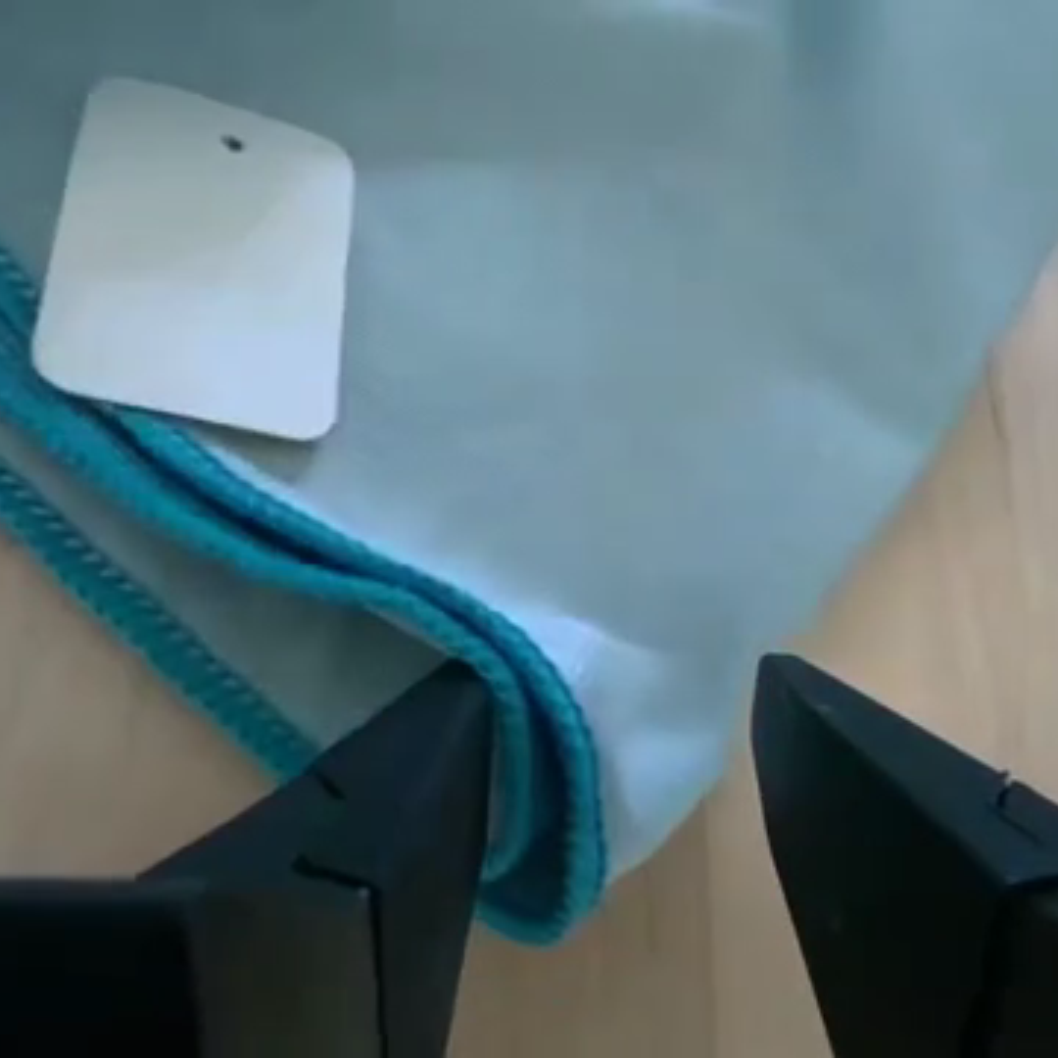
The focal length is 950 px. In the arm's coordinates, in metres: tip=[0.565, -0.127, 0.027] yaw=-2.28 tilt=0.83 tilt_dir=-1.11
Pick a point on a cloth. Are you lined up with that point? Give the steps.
Cloth: pixel (715, 207)
Where the gripper would land if lowered straight down: (586, 724)
Offset right in the picture ~ 0.026 m
Offset up in the picture ~ 0.092 m
Picture right, in the arm's axes = (cos(yaw), sin(yaw)) = (cos(-2.28), sin(-2.28)) = (-0.651, -0.759)
Picture up, in the arm's axes = (-sin(yaw), cos(yaw)) = (0.759, -0.651)
Move = offset right * picture right + offset up * picture up = 0.026 * (-0.651, -0.759) + 0.092 * (0.759, -0.651) = (0.053, -0.080) m
Goal = tip + move = (0.565, -0.127) + (0.053, -0.080) = (0.618, -0.207) m
Distance to move = sqrt(0.053**2 + (-0.080)**2) = 0.096 m
Lined up (within 0.02 m)? 0.096 >= 0.02, so no
